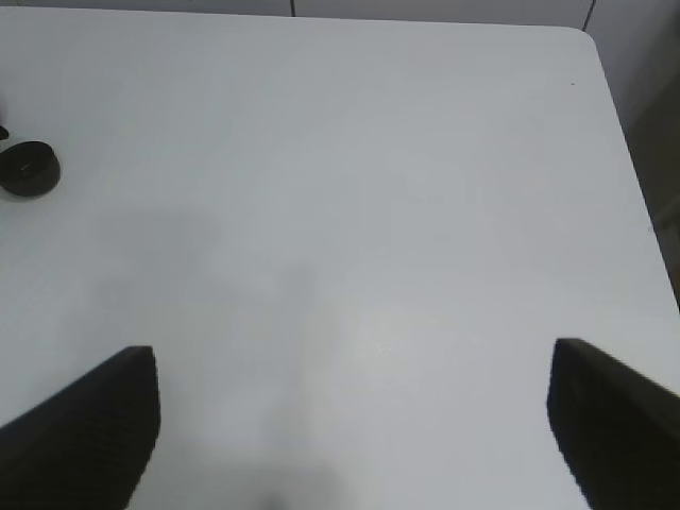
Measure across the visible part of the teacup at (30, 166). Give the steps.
Actual span ≈ 5.8 cm
Edge pixels: (30, 141), (30, 198)
Span in the image = 198 - 141 = 57 px
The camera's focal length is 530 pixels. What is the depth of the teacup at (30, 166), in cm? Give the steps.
Depth = focal length × actual span / span in the image = 530 × 5.8 / 57 = 53.9 cm
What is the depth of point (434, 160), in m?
0.567
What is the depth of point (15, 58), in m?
0.633
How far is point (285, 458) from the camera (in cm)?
37.4
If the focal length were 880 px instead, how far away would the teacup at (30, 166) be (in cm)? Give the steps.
Depth = focal length × actual span / span in the image = 880 × 5.8 / 57 = 89.5 cm
